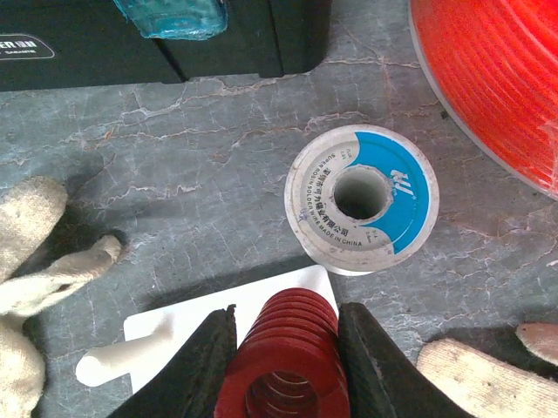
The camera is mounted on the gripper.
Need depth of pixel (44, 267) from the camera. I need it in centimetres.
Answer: It's roughly 22.1 centimetres from the lens.
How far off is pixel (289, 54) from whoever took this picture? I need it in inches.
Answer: That's 7.9 inches.
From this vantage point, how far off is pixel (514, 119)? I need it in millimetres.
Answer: Around 163 millimetres.
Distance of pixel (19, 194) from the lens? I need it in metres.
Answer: Approximately 0.186 metres.
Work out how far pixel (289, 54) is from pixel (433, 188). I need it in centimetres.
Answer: I get 11.8 centimetres.
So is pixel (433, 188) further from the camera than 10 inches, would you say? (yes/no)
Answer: No.
